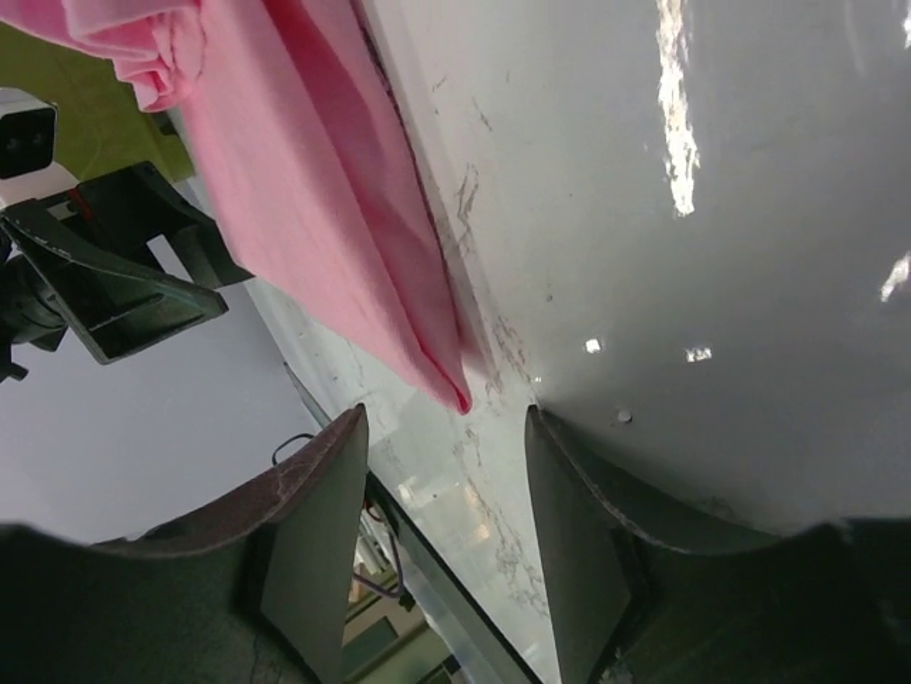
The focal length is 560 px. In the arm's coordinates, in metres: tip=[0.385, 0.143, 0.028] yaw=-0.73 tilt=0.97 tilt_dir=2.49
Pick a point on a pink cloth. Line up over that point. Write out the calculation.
Pink cloth: at (299, 143)
Spot straight below the gripper: (508, 382)
Gap right in the image ~ -0.051 m
Gap up in the image ~ 0.057 m
Image right, in the arm's axes = (cos(yaw), sin(yaw)) = (cos(-0.73), sin(-0.73)) = (0.745, -0.667)
Image up, in the arm's axes = (-sin(yaw), cos(yaw)) = (0.667, 0.745)
Move = gap right * image right + gap up * image up = -0.051 * (0.745, -0.667) + 0.057 * (0.667, 0.745) = (0.000, 0.076) m
Goal = tip + move = (0.385, 0.143) + (0.000, 0.076) = (0.385, 0.219) m
Length of the move = sqrt(0.000**2 + 0.076**2) = 0.076 m
Lined up already (within 0.02 m)? 0.076 >= 0.02, so no
